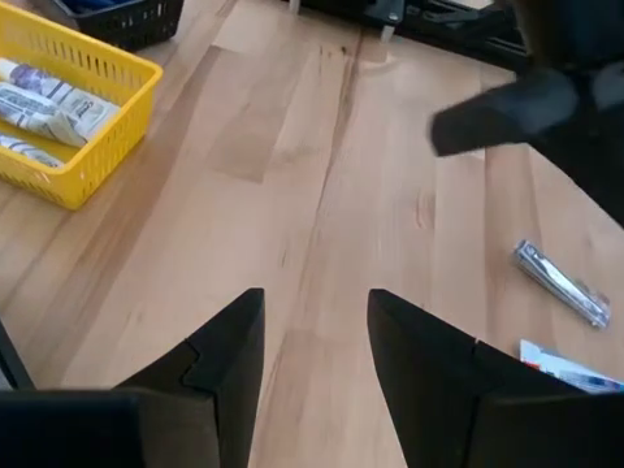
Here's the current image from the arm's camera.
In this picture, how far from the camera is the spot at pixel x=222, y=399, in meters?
0.063 m
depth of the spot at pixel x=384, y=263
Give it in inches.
12.1 in
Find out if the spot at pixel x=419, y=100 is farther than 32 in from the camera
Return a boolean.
false
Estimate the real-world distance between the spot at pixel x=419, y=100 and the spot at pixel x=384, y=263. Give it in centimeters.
19.7 cm
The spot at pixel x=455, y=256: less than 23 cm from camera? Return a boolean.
false
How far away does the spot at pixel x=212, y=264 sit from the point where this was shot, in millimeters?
273 mm
